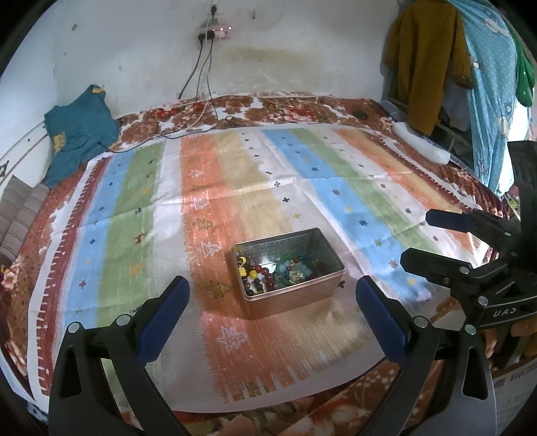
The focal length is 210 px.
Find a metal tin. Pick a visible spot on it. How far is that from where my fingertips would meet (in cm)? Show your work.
Where the fingertips would meet: pixel (271, 275), depth ≈ 13.1 cm
Metal tin: pixel (265, 252), depth ≈ 32.0 cm
Forward = object depth - fingertip depth = 32.0 - 13.1 = 18.9 cm
Right of the fingertips ≈ -1.0 cm
Down from the fingertips ≈ 1.3 cm
Distance = √(forward² + right² + down²) = √(18.9² + (-1.0)² + 1.3²) = 19.0 cm
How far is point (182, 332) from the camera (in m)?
0.23
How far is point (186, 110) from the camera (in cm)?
84.8
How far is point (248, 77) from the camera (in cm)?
90.5
